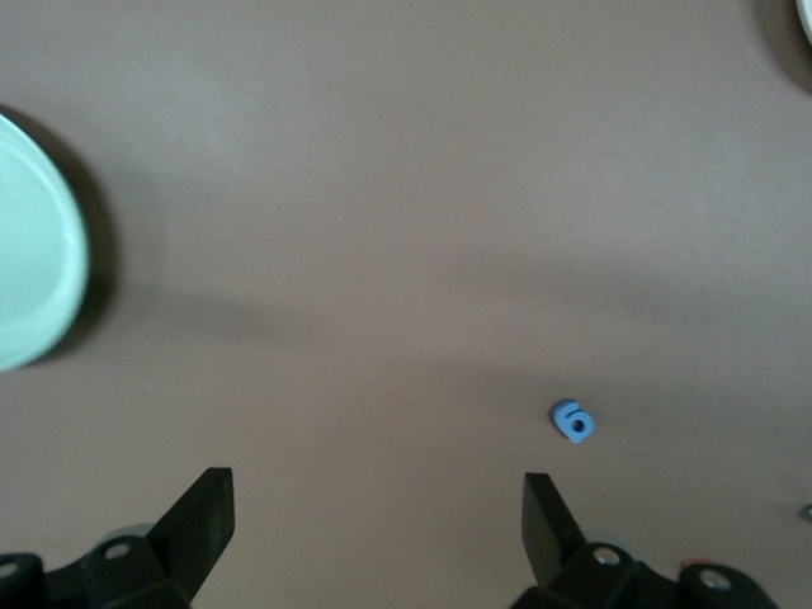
**What depth does the camera see the green plate at pixel (43,240) at?**
35.3 cm

**How far must the end effector travel sideways and vertically to aim directly at the green plate at pixel (43,240)?**
Left by 25.5 cm / up by 9.6 cm

